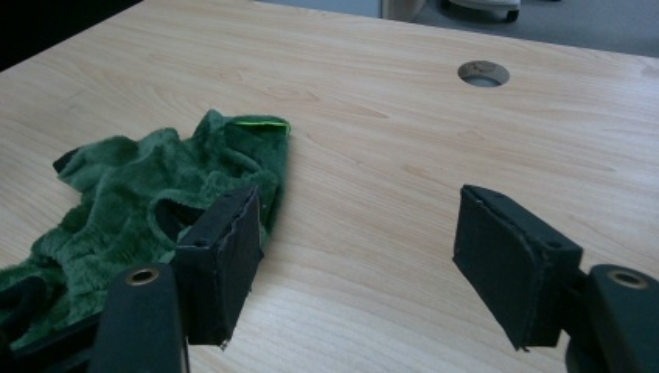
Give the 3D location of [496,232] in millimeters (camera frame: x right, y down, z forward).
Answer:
(40, 11, 80)

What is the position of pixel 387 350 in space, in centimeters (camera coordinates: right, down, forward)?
(3.1, 8.7, 17.9)

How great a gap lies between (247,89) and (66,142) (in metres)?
0.182

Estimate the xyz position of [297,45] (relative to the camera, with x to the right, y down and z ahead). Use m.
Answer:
(-0.038, -0.170, 0.409)

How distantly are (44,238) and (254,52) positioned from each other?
0.291 metres

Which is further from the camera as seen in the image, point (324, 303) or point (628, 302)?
point (324, 303)

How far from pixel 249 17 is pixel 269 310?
427mm

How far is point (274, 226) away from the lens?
0.232 meters

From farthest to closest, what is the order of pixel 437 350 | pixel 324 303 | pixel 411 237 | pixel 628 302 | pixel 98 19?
pixel 98 19
pixel 411 237
pixel 324 303
pixel 437 350
pixel 628 302

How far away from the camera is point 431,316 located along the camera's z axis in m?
0.188

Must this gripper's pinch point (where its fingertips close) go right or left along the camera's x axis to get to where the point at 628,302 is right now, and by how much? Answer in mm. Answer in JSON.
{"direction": "right", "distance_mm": 41}

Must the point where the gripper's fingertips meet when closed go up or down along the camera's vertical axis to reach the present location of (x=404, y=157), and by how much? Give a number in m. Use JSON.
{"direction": "up", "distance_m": 0.029}

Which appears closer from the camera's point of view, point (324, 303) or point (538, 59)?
point (324, 303)

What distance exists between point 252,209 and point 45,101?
1.384ft

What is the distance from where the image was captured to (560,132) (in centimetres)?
27.5

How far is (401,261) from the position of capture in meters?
0.211

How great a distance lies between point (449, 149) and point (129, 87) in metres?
0.350

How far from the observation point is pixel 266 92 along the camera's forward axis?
350mm

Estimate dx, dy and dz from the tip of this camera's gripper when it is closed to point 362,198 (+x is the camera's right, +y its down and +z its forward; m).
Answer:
(0.016, 0.002, 0.135)

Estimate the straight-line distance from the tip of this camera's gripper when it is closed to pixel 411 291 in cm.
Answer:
11.0

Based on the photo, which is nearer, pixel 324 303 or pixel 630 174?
pixel 324 303

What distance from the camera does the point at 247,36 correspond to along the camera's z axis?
440 millimetres

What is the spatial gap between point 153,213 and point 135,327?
18.4 centimetres

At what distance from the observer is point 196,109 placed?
34.0 cm

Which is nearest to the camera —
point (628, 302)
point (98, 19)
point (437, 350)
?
point (628, 302)

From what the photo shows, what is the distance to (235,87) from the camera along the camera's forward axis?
1.184 feet

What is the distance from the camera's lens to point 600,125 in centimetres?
27.7
